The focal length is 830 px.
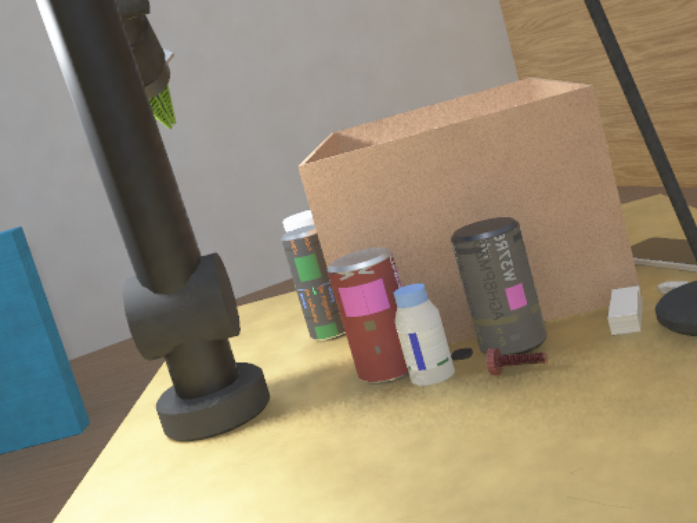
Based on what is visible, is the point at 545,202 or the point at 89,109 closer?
the point at 89,109

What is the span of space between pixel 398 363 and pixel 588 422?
22.1 cm

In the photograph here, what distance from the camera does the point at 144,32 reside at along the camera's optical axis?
87.0 centimetres

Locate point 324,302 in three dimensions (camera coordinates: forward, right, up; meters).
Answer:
(0.976, -0.029, -0.048)

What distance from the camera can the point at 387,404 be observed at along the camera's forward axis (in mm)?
759

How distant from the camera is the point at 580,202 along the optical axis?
0.823 m

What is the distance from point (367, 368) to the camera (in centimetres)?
80.8

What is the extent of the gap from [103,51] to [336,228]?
0.286m

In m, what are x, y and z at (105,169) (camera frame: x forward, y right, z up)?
(0.751, -0.223, 0.084)

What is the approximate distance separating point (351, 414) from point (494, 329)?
6.08 inches

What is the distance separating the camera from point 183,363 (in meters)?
0.805

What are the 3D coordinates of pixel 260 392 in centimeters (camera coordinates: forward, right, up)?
(82.5, -8.7, -12.9)

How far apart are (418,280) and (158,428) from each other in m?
0.310

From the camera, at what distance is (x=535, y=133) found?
810mm

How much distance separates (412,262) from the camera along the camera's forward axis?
84.9 cm

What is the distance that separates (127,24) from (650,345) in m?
0.594

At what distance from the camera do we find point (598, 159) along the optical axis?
0.812 m

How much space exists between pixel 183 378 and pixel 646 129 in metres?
0.488

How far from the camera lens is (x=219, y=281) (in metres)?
0.792
